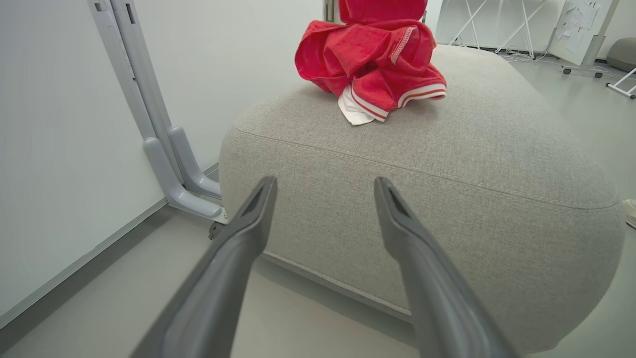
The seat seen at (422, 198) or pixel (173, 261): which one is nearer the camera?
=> The seat seen at (422, 198).
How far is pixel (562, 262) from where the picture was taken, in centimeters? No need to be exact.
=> 23 centimetres.
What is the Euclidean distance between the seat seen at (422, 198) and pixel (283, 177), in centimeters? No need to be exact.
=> 17 centimetres.
